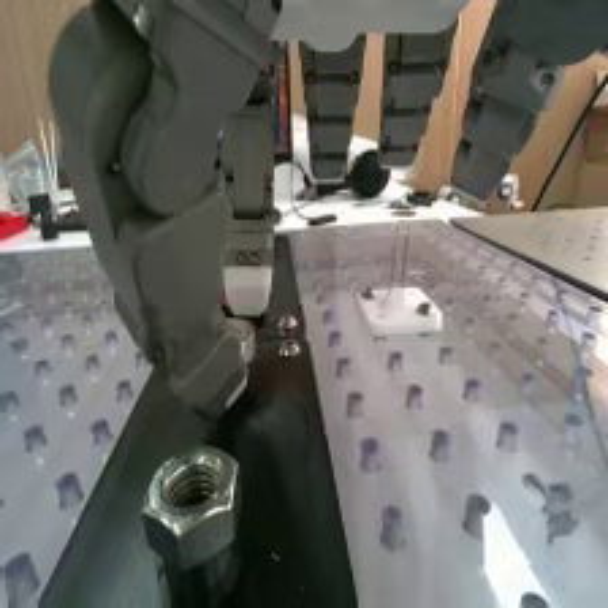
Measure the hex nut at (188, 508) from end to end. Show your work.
Real span: about 1.8 cm
Edges: (145, 508), (237, 508)
Apparent span = 237 - 145 = 92 px
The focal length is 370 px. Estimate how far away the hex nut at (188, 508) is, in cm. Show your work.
Distance from the camera = focal length * real span / apparent span = 370 * 1.8 / 92 = 7.2 cm
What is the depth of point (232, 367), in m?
0.10
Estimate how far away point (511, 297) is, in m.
0.23
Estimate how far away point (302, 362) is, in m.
0.16
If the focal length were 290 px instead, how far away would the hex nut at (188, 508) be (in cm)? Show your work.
Distance from the camera = focal length * real span / apparent span = 290 * 1.8 / 92 = 5.7 cm
